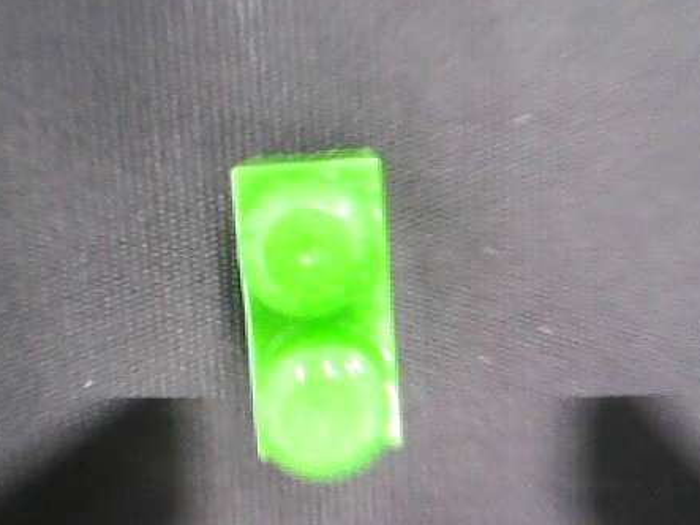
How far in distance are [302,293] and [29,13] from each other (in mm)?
99

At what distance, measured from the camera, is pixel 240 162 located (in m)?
0.196

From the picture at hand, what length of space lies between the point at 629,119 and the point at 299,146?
0.266 feet

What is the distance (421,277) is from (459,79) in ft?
0.165

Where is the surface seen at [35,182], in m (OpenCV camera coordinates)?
(-0.078, -0.020, 0.197)

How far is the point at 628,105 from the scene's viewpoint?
0.607 ft

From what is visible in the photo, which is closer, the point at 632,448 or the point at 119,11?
the point at 632,448

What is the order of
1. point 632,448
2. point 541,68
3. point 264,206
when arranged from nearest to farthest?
point 632,448, point 264,206, point 541,68

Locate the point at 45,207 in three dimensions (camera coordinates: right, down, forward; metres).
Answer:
(-0.076, -0.014, 0.198)

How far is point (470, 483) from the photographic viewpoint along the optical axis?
0.210 metres

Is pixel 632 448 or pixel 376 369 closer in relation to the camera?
pixel 632 448

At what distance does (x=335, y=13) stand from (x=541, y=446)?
0.122m

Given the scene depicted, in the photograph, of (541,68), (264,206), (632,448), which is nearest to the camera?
(632,448)

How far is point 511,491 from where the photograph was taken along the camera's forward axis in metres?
0.207

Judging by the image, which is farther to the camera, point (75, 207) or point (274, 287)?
point (75, 207)

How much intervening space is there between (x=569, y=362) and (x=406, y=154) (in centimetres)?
6.9

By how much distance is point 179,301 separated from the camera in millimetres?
203

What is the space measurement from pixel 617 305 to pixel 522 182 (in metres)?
0.040

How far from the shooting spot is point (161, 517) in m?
0.106

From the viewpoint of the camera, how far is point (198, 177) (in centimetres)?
19.6

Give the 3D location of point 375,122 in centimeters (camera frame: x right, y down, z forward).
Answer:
(0.6, -3.5, 19.1)

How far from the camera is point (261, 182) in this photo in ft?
0.521

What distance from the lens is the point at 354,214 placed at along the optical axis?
15.5 cm
